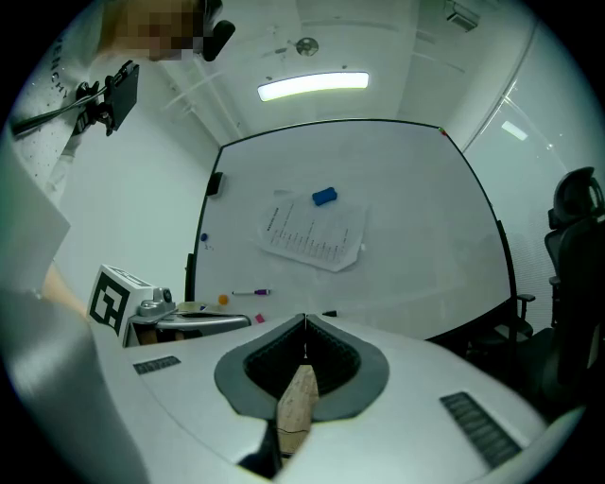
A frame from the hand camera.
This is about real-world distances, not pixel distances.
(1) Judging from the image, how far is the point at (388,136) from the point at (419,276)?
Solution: 57.4 centimeters
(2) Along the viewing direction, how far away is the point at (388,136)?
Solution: 47.9 centimeters
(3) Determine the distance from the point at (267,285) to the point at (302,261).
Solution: 11.8 centimeters
